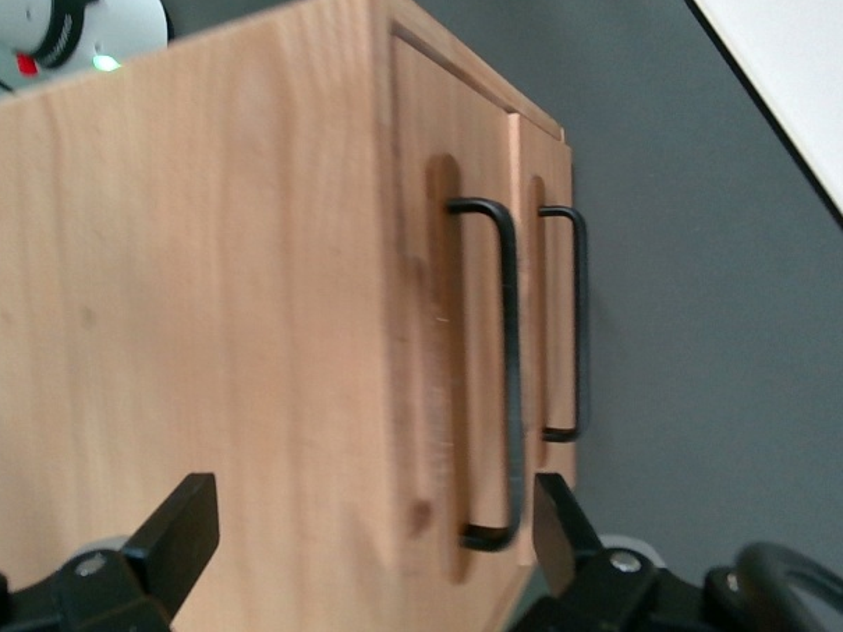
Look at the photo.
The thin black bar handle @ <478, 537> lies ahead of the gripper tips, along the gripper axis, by 9 cm.
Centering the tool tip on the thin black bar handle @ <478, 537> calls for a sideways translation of 5 cm to the right.
